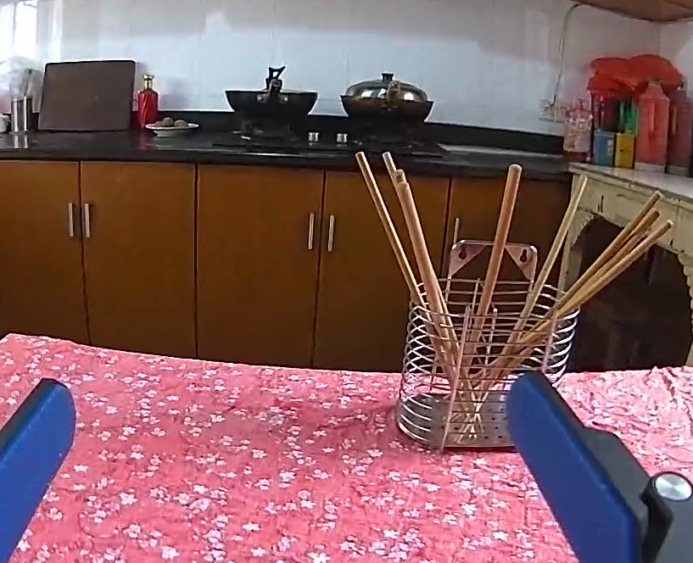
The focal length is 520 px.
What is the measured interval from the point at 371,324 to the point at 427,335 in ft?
3.95

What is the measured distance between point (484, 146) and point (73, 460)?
1943 mm

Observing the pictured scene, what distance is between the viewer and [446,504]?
0.36m

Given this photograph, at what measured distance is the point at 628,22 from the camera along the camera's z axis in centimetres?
187.2

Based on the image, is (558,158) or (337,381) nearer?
(337,381)

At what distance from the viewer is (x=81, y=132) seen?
1745mm

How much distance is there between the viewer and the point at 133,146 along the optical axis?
1.48 metres

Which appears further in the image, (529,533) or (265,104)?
(265,104)

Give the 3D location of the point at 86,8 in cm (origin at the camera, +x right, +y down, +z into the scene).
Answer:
(-104.5, -109.8, 172.5)

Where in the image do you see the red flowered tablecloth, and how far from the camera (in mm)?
[253, 526], 324 mm

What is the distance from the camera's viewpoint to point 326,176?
4.789ft

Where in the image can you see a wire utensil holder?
(478, 380)

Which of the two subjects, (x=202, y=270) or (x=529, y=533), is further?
(x=202, y=270)

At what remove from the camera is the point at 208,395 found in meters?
0.48

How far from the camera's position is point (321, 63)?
1867 millimetres

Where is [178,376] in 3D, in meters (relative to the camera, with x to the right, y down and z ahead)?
(-0.166, 0.097, 0.501)

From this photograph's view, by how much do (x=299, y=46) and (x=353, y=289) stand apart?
0.97 meters

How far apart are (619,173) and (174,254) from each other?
51.66 inches

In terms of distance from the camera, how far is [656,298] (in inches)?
54.74
